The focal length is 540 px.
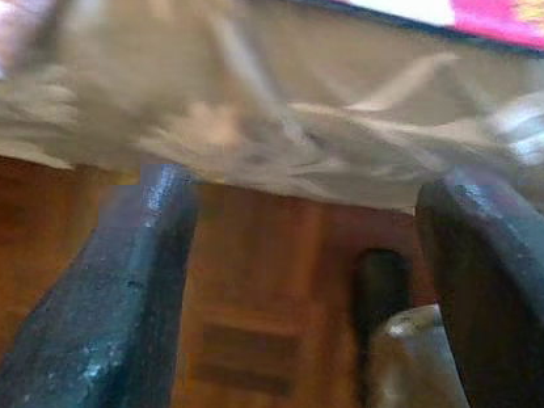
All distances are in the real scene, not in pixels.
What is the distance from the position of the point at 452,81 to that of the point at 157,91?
14.6 centimetres

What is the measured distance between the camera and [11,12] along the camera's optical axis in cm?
22.5

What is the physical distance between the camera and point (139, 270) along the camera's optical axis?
0.07 meters

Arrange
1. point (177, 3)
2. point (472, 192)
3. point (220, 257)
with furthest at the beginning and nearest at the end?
point (220, 257) > point (177, 3) > point (472, 192)

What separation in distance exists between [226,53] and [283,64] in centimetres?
2.8

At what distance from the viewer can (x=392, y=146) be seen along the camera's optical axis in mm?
276

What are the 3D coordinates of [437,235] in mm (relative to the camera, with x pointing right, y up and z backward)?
(30, -6, -96)

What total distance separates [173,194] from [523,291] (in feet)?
0.17

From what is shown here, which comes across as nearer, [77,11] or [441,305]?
[441,305]

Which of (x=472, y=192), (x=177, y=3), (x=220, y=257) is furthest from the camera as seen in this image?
(x=220, y=257)

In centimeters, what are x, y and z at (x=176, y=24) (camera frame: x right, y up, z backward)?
(-4.5, 8.4, -24.1)

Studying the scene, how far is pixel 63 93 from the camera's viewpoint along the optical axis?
0.27m

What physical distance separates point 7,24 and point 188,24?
8.0 cm

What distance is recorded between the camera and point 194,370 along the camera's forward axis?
69.5cm

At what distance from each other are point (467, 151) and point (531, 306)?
0.744ft

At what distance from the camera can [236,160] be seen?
0.31 m

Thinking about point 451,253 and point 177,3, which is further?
point 177,3

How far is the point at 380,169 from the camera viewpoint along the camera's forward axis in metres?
0.31

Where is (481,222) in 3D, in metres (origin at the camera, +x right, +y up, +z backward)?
(0.031, -0.003, -0.078)

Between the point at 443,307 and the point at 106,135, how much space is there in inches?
9.71

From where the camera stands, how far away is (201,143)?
0.958 feet

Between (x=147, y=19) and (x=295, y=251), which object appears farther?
(x=295, y=251)

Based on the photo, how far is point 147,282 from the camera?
66 millimetres
